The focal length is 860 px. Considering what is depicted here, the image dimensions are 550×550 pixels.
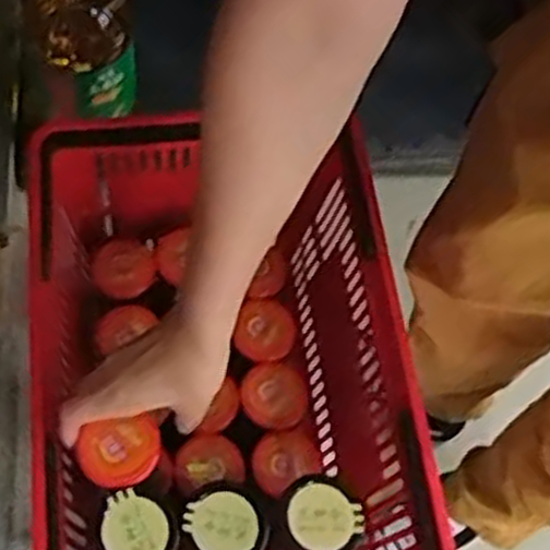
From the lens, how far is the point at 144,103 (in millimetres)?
1247

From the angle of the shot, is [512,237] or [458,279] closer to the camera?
[512,237]

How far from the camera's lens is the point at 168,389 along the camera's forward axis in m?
0.623

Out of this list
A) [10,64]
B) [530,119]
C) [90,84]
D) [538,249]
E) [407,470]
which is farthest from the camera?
[10,64]

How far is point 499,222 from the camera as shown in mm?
664

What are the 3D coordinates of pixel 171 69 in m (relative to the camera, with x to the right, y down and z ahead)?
(-0.149, -0.298, 1.224)

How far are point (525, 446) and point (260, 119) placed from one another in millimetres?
674

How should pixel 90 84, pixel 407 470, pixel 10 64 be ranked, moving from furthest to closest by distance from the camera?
pixel 10 64, pixel 90 84, pixel 407 470

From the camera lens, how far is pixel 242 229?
52.0 centimetres

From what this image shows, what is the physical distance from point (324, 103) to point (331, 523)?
0.352 metres

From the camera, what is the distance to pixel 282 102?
43.9cm

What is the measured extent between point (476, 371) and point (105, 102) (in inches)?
24.41

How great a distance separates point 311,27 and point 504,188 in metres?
0.284

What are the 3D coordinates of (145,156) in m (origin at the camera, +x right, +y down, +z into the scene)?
(-0.132, -0.121, 0.868)

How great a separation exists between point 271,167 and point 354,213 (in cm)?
35.6

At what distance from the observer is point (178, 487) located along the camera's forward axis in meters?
0.812

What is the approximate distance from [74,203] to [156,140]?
13.8 centimetres

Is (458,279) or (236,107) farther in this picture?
(458,279)

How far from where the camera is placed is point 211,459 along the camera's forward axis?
831 millimetres

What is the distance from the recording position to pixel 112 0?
1101 mm

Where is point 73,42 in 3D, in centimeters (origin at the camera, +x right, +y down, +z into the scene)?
(-28.7, -33.4, 119.2)

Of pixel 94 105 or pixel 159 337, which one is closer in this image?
pixel 159 337

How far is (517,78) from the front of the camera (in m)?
0.602
